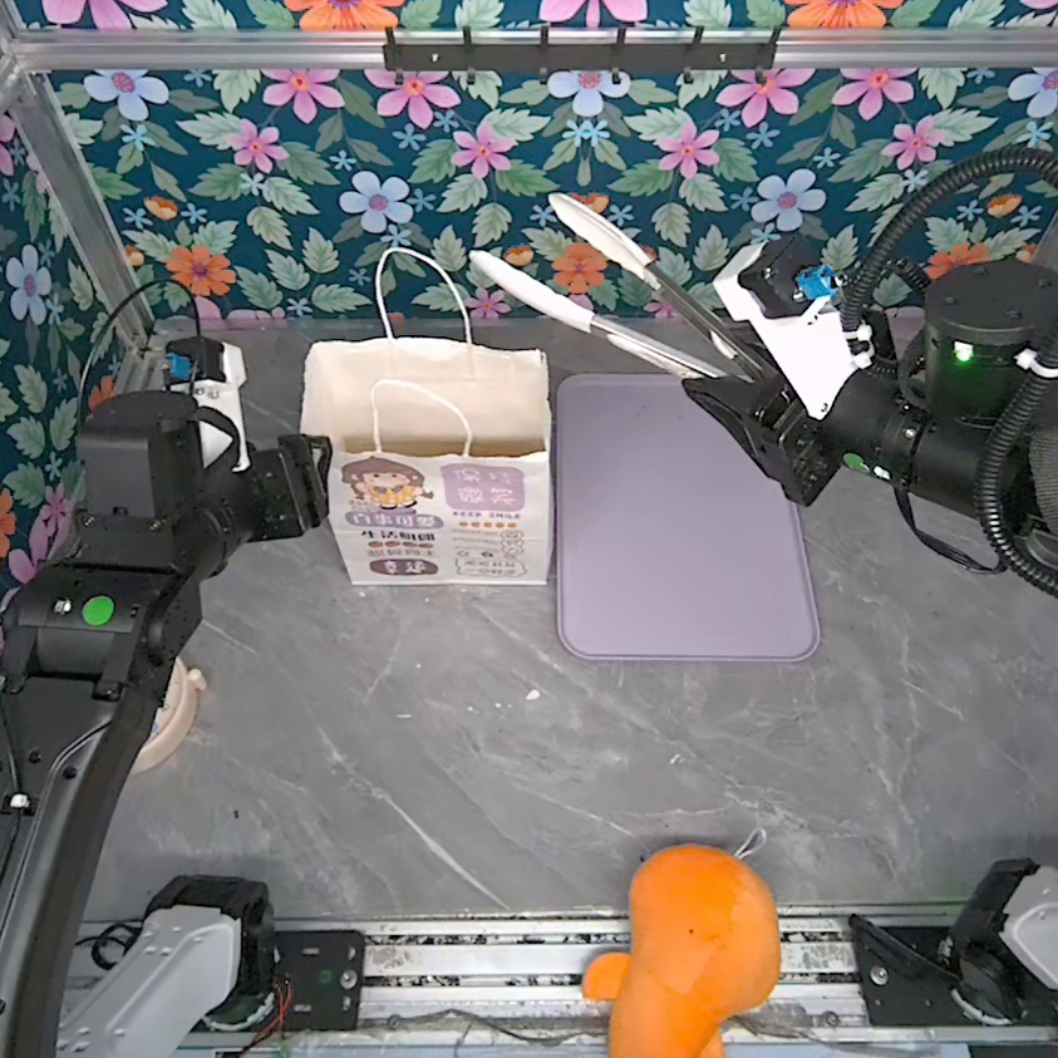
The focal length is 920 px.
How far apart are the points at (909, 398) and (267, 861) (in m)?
0.69
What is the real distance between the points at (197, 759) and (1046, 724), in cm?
82.0
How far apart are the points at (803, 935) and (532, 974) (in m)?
0.23
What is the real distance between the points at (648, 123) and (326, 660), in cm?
68.4
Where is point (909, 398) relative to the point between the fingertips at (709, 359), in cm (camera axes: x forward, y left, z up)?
-11.7, -7.8, -2.6
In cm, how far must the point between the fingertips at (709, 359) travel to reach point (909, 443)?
15.4
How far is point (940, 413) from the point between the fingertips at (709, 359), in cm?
17.8
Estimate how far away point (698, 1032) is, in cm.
68.6
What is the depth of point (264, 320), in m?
1.26
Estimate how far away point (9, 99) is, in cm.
94.3
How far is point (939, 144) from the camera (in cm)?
105.8
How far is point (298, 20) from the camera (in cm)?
94.2
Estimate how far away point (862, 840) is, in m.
0.83
